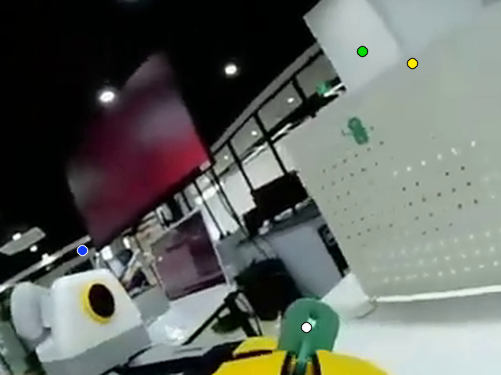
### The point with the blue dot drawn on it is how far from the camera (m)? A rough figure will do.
5.7 m

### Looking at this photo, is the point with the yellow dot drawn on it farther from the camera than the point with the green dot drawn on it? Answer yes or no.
no

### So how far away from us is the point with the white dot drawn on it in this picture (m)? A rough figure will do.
0.1 m

